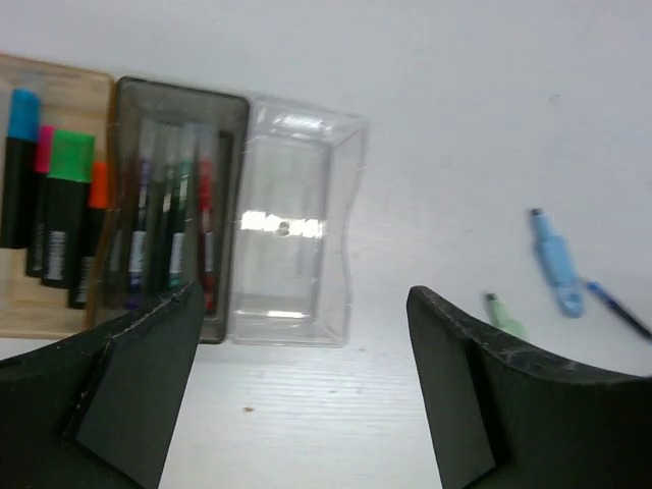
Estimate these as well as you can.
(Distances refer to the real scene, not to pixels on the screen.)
The Euclidean distance from the spot at pixel column 164, row 205 to the spot at pixel column 109, row 35 measures 0.133 metres.
Of the two, the spot at pixel column 83, row 213 and the spot at pixel column 544, row 401, the one nearest the camera is the spot at pixel column 544, row 401.
The nearer to the camera, of the spot at pixel column 264, row 103 and the spot at pixel column 84, row 291, is the spot at pixel column 84, row 291.
From the viewpoint of this photo, the spot at pixel column 164, row 205 is 0.296 metres away.
